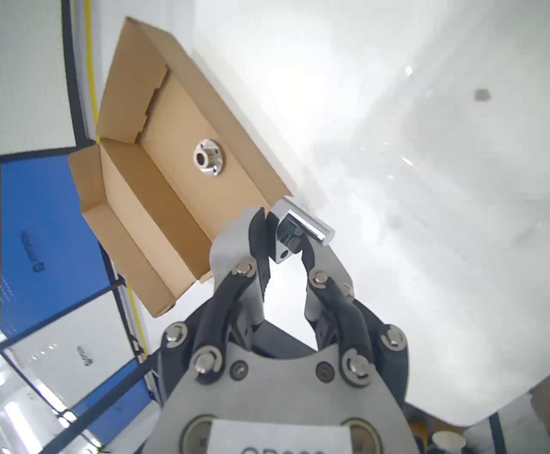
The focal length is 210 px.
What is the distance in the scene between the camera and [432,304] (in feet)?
0.806

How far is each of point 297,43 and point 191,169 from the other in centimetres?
23.3

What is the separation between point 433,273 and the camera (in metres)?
0.232

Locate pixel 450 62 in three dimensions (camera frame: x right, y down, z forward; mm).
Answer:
(158, -147, 164)

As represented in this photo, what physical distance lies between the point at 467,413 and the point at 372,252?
1.032 ft

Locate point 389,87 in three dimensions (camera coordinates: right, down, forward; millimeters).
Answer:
(115, -138, 193)

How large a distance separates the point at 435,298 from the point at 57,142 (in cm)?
203.1

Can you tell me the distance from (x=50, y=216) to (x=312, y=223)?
2.050 m

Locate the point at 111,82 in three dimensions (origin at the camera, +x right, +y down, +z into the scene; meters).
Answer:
(-0.239, -0.216, 0.285)

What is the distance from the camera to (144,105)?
33.6cm

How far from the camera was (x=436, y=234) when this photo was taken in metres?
0.217

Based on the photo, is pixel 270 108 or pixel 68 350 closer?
pixel 270 108

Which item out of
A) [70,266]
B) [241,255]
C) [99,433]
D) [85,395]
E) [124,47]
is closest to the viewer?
[241,255]

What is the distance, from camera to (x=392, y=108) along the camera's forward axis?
0.197 m

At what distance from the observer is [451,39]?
0.515ft

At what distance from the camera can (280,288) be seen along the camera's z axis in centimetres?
35.5

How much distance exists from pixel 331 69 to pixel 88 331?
2.733m

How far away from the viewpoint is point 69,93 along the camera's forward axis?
124.1 centimetres

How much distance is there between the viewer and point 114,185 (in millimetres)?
399

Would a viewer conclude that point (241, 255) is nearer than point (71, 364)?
Yes

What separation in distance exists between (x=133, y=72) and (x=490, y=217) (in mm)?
483

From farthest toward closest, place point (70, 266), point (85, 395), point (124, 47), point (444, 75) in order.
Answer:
point (85, 395), point (70, 266), point (124, 47), point (444, 75)

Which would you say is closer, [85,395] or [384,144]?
[384,144]
